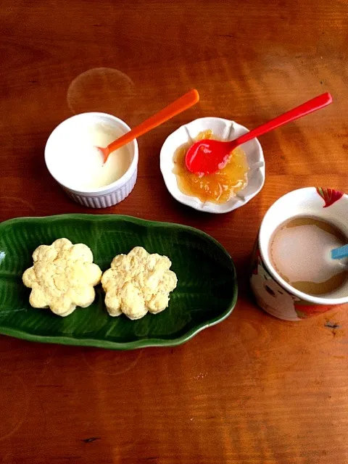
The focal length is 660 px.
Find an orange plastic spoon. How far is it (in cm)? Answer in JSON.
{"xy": [154, 122], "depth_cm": 51.9}
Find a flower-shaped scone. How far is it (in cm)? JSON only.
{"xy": [62, 277], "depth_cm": 50.9}
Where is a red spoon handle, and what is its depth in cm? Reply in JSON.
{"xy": [286, 117], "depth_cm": 52.1}
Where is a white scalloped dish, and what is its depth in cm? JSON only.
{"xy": [222, 134], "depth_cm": 57.3}
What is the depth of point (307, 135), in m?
0.583
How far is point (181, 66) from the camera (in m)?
0.606
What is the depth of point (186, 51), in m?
0.612
